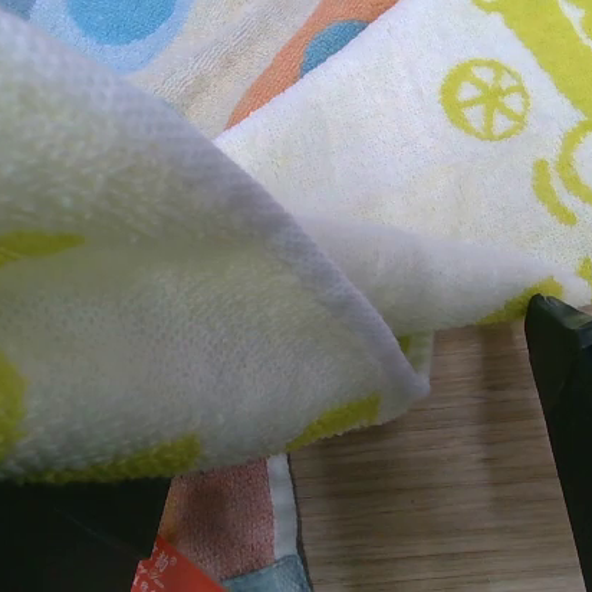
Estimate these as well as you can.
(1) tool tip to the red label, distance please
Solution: Approx. 9.2 cm.
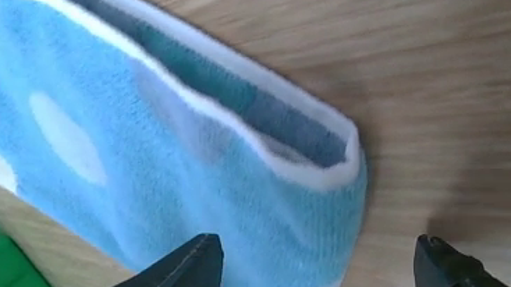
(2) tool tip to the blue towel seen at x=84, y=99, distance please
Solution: Approx. 10.5 cm.
